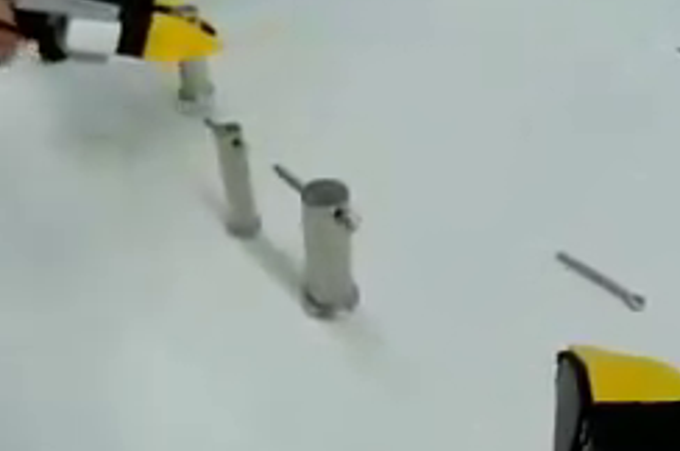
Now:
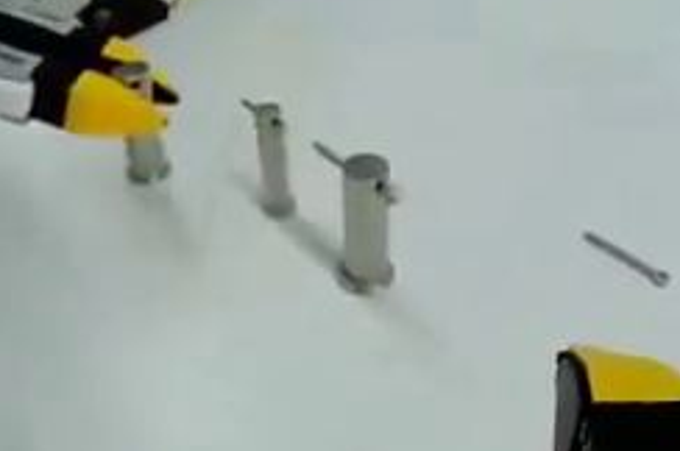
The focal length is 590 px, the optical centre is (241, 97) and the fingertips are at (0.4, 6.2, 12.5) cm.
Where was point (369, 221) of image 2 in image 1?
[330, 246]
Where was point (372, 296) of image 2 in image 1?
[336, 321]
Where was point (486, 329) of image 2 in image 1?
[455, 353]
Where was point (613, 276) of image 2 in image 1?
[587, 298]
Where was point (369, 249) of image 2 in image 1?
[332, 273]
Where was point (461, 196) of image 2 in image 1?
[431, 213]
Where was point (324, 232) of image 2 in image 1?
[287, 256]
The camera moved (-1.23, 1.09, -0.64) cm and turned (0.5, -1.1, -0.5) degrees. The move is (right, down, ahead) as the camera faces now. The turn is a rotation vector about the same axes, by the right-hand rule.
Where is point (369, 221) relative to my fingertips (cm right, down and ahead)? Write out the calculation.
In image 1: (330, 246)
Lens distortion: small
Without the rotation = (330, 246) rotated by (-0.5, 1.1, 0.5) degrees = (340, 253)
Parallax in y = 253 − 221 = 32 px
Pixels from centre = 253 − 97 = 156 px
Depth = (focal length × move down − pixels from centre × move ahead) ÷ parallax = (590 × 1.09 − 156 × (-0.64)) ÷ 32 = (643.1 − (-99.84)) ÷ 32 = 742.94 ÷ 32 = 23.2 cm
Right of the camera ≈ 5.2 cm
Down from the camera ≈ 5.1 cm
Offset = (right, down, depth) − fingertips = (5.2, 5.1, 23.2) − (0.4, 6.2, 12.5) = (4.8, -1.1, 10.7) cm
Between the fingers? no
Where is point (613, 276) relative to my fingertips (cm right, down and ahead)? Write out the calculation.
In image 1: (587, 298)
Lens distortion: large, but it has little effect on this depth
Without the rotation = (587, 298) rotated by (-0.5, 1.1, 0.5) degrees = (602, 309)
Parallax in y = 309 − 276 = 33 px
Pixels from centre = 309 − 97 = 212 px
Depth = (focal length × move down − pixels from centre × move ahead) ÷ parallax = (590 × 1.09 − 212 × (-0.64)) ÷ 33 = (643.1 − (-135.68)) ÷ 33 = 778.78 ÷ 33 = 23.6 cm
Right of the camera ≈ 18.1 cm
Down from the camera ≈ 8.7 cm
Offset = (right, down, depth) − fingertips = (18.1, 8.7, 23.6) − (0.4, 6.2, 12.5) = (17.7, 2.5, 11.1) cm
Between the fingers? no
